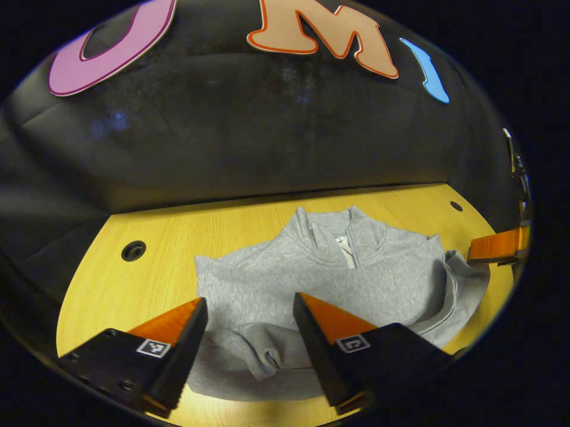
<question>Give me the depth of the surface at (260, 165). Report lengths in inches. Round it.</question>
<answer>approx. 13 in</answer>
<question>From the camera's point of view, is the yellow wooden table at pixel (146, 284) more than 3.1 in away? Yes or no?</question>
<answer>yes</answer>
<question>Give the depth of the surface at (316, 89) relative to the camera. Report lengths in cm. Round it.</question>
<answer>approx. 25 cm</answer>
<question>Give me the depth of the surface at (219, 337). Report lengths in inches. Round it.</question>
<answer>approx. 6 in</answer>
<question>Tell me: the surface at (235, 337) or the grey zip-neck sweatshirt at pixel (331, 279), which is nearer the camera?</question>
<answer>the surface at (235, 337)</answer>
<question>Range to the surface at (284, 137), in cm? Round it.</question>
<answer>approx. 30 cm</answer>
